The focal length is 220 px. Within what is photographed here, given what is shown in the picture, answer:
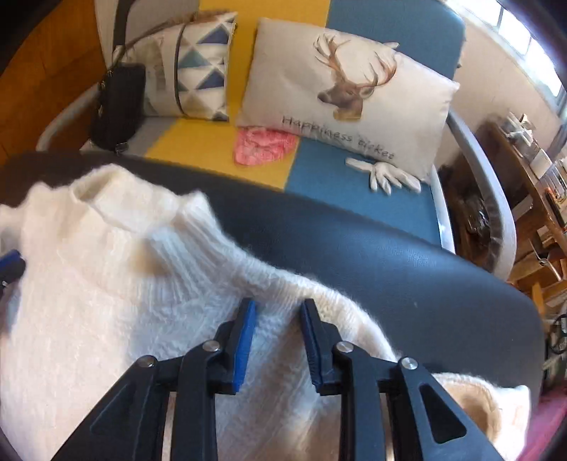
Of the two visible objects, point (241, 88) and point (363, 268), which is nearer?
point (363, 268)

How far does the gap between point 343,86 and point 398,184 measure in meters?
0.252

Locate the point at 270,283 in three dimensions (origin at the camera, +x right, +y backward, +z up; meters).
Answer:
(-0.005, -0.120, -0.020)

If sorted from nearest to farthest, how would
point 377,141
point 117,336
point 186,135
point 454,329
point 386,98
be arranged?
point 117,336 → point 454,329 → point 386,98 → point 377,141 → point 186,135

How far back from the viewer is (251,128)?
0.474m

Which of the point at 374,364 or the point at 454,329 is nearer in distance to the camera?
the point at 374,364

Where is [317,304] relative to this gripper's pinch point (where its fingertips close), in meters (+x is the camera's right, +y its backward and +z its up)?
(0.020, 0.015, 0.005)

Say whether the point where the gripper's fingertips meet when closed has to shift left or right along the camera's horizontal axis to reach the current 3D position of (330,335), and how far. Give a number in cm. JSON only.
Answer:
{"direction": "right", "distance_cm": 2.1}

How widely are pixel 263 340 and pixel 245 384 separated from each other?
0.025m

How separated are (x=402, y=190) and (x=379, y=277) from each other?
40.0 centimetres

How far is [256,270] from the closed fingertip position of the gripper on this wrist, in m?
0.028

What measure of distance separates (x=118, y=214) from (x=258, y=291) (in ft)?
0.395

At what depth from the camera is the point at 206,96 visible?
438 millimetres

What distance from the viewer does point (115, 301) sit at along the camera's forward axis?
10.3 centimetres

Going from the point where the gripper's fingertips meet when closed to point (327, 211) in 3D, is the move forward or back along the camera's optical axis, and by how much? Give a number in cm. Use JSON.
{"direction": "forward", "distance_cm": 3.2}

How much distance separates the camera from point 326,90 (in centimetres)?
35.9

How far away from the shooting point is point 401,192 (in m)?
0.435

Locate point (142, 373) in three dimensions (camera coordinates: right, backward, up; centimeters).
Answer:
(-4.8, -5.6, -4.4)

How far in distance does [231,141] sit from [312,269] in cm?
44.7

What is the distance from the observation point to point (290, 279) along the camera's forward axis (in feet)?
0.402

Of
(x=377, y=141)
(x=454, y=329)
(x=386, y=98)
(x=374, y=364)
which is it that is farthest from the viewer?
(x=377, y=141)

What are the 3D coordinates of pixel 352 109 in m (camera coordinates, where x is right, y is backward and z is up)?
(0.154, -0.371, 0.290)

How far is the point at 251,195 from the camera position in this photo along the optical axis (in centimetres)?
16.2

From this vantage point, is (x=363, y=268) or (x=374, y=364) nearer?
(x=374, y=364)

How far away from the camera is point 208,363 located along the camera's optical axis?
6.6cm

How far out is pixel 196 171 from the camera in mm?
171

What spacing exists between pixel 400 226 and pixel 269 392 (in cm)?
40.8
